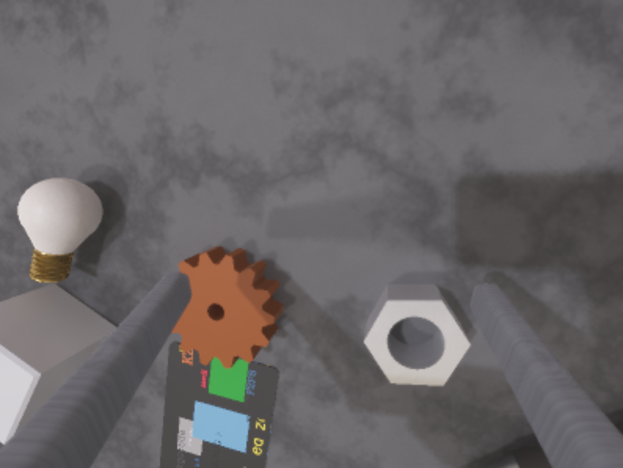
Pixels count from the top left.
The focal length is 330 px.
Operator: Depth-wise, how much farther is the point at x=190, y=412 than the nut at x=418, y=357? (in cm)
Robot: Approx. 4.0 cm
Operator: If I'm looking through this camera, how far away is the card at x=215, y=432? (in cm)
Robot: Approx. 16.7 cm
Operator: How far off is the point at x=99, y=35 from whoever took this picture? (in cm)
Robot: Approx. 14.2 cm
Operator: I'd like the distance from the camera to the gear at x=237, y=303. (in cm)
Robot: Approx. 13.8 cm
Operator: What distance is there between the nut at x=418, y=357 and the card at x=215, y=432? (in cm)
Robot: Approx. 10.6 cm
